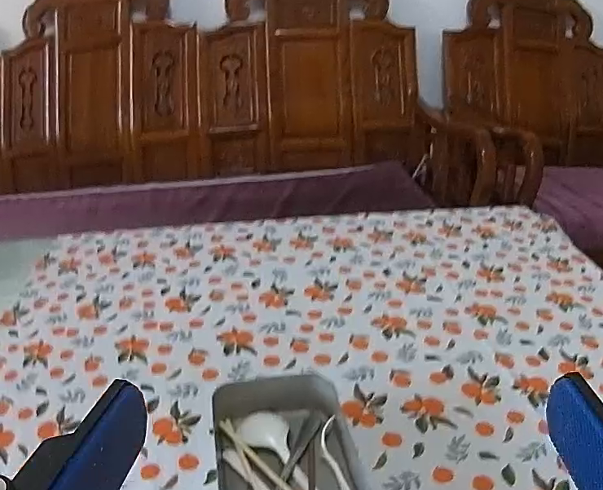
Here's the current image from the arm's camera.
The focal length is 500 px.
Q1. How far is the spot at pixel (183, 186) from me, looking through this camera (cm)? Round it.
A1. In camera coordinates, the spot at pixel (183, 186) has a depth of 148 centimeters.

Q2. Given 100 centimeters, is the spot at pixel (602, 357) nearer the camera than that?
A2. yes

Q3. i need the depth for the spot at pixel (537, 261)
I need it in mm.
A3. Relative to the camera, the spot at pixel (537, 261) sits at a depth of 800 millimeters.

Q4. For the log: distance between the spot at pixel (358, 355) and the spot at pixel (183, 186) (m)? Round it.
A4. Between the spot at pixel (358, 355) and the spot at pixel (183, 186), the distance is 1.02 meters.

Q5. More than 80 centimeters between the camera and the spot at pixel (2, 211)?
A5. yes

